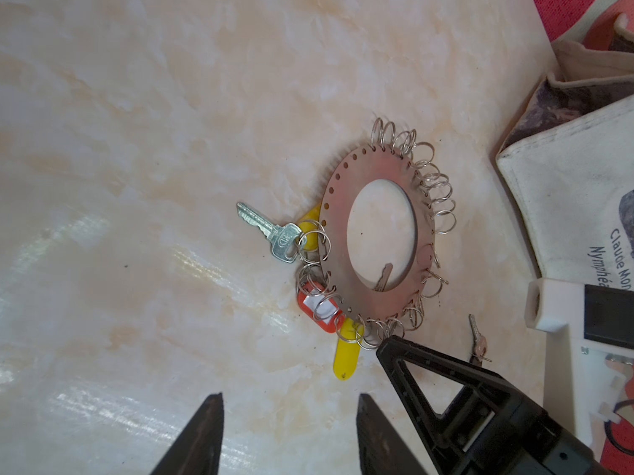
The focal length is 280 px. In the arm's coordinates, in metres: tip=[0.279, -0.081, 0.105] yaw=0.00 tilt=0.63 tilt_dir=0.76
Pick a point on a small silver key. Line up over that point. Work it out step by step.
Small silver key: at (477, 337)
Going straight down, the gripper lands at: (214, 325)
Gap right in the picture ≈ 0.290 m
Gap up in the picture ≈ -0.056 m
Picture right, in the arm's axes = (cos(yaw), sin(yaw)) = (cos(0.00), sin(0.00)) = (1.000, 0.000)
Picture up, in the arm's axes = (-sin(yaw), cos(yaw)) = (0.000, 1.000)
Move = gap right · picture right + gap up · picture up = 0.290 · (1.000, 0.000) + (-0.056) · (0.000, 1.000) = (0.290, -0.056) m
Goal = tip + move = (0.279, -0.081) + (0.290, -0.056) = (0.569, -0.137) m
Length of the move = √(0.290² + (-0.056)²) = 0.295 m
Lined up before moving (within 0.02 m)? 0.295 ≥ 0.02, so no
